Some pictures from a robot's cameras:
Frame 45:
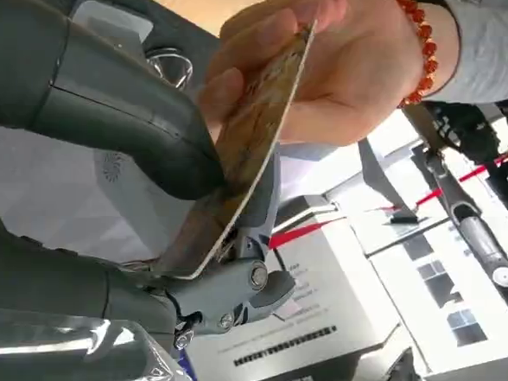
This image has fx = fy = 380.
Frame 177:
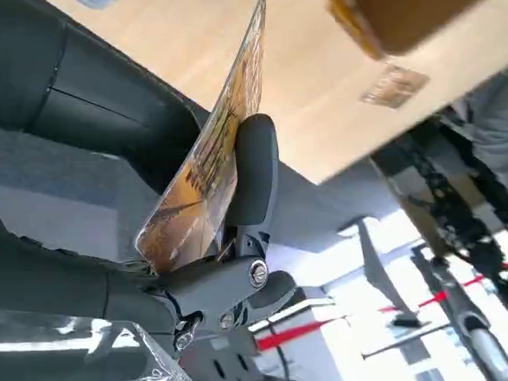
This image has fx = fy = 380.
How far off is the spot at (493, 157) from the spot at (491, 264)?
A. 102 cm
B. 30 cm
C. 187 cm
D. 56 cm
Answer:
A. 102 cm
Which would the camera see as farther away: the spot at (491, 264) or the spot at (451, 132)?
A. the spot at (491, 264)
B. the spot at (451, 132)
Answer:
A. the spot at (491, 264)
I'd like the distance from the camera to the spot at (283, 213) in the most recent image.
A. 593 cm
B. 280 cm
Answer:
B. 280 cm
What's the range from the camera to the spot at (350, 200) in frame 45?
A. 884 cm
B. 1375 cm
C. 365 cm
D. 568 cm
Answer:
D. 568 cm
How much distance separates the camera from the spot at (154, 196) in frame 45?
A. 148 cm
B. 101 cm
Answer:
B. 101 cm
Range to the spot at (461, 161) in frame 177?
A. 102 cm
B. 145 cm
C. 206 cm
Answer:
A. 102 cm
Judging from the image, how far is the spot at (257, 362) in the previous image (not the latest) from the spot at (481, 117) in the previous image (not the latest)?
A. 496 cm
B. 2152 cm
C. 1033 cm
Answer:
A. 496 cm
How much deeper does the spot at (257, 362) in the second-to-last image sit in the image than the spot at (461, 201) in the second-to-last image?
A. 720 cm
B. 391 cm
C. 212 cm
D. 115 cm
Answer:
B. 391 cm
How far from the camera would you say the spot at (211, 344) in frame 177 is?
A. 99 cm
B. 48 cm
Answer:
A. 99 cm
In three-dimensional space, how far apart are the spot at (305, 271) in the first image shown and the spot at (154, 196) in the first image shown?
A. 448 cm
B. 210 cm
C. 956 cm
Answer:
A. 448 cm
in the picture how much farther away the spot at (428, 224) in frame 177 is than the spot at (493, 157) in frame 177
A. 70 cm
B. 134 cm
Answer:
B. 134 cm
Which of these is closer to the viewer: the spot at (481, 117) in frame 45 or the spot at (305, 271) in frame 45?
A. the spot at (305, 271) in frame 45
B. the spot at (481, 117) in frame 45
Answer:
B. the spot at (481, 117) in frame 45
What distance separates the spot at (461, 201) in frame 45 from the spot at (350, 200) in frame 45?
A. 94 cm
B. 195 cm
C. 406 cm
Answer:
C. 406 cm
